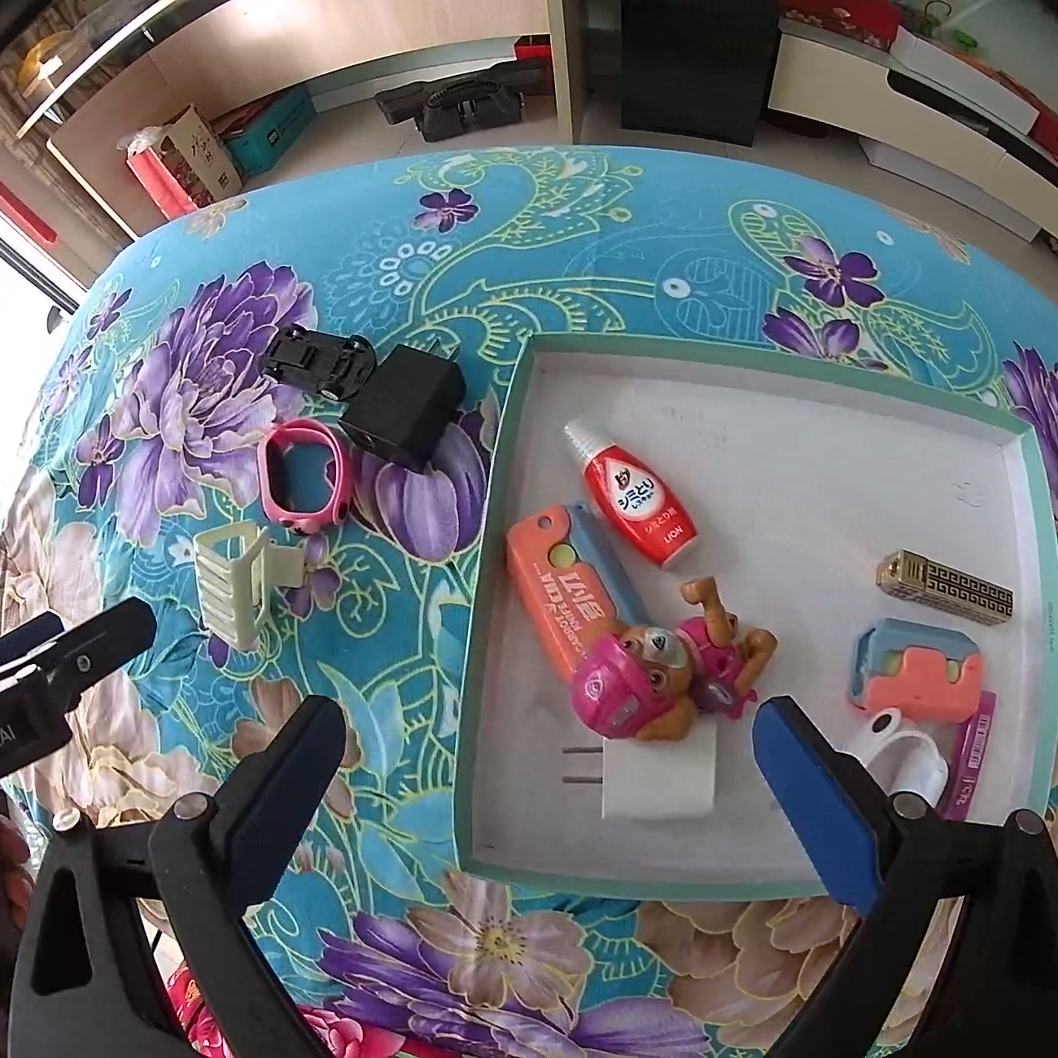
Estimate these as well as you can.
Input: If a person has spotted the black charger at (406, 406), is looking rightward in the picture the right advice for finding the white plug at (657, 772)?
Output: Yes.
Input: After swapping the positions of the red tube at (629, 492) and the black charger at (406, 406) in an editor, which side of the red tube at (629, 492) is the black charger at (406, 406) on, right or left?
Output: Right.
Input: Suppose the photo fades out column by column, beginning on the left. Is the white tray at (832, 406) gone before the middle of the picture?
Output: No.
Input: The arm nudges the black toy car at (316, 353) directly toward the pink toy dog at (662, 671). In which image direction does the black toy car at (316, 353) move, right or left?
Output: Right.
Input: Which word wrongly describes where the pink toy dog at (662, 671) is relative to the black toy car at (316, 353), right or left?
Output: Left.
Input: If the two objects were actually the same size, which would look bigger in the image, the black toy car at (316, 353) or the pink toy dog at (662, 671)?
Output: The pink toy dog.
